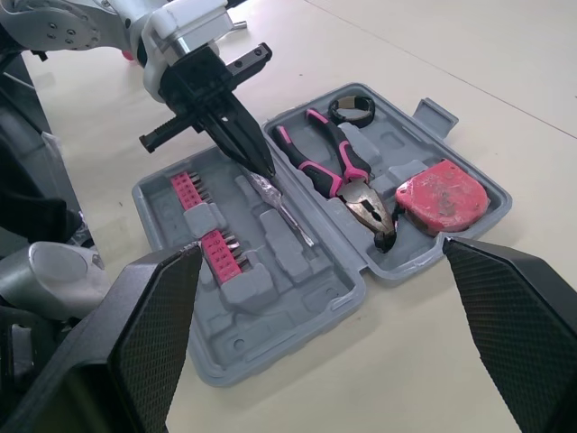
pixel (398, 318) or the thin metal screwdriver farther away: thin metal screwdriver
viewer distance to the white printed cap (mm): not in the image
